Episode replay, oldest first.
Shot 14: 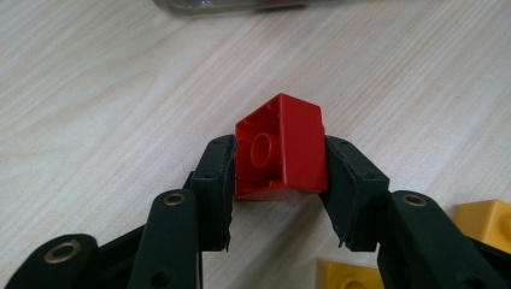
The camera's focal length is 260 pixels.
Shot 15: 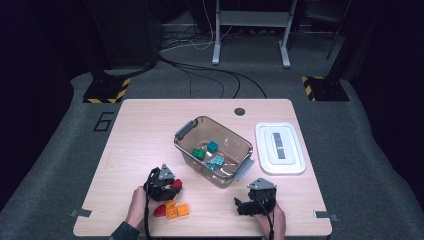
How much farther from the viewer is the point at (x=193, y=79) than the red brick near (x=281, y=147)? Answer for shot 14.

5.5 centimeters

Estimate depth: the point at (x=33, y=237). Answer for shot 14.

11.1 centimeters

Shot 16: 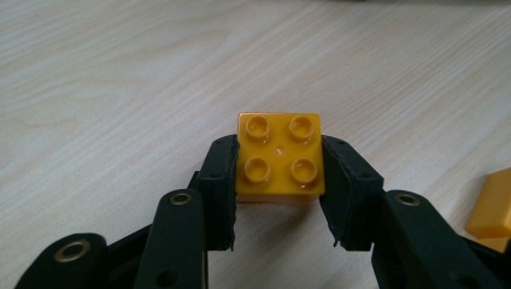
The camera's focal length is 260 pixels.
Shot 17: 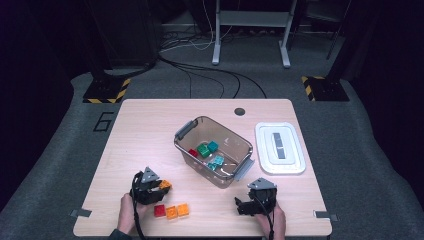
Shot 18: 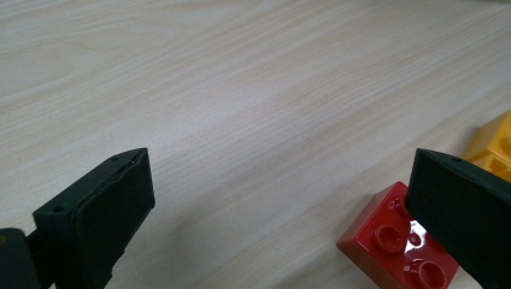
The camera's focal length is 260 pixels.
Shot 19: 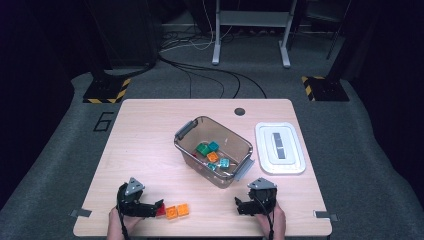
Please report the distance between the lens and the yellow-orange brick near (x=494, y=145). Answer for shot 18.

11.3 centimeters

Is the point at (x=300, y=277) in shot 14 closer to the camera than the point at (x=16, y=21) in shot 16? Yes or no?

yes

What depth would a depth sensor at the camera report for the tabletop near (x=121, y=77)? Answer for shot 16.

14.0 centimeters

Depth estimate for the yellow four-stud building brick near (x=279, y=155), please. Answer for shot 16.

9.1 centimeters

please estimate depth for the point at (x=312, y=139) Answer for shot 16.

9.4 centimeters

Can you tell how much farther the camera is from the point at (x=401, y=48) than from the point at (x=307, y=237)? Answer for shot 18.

5.4 centimeters

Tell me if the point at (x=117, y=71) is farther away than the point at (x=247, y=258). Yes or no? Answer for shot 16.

yes

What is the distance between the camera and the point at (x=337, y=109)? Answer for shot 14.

12.5 centimeters

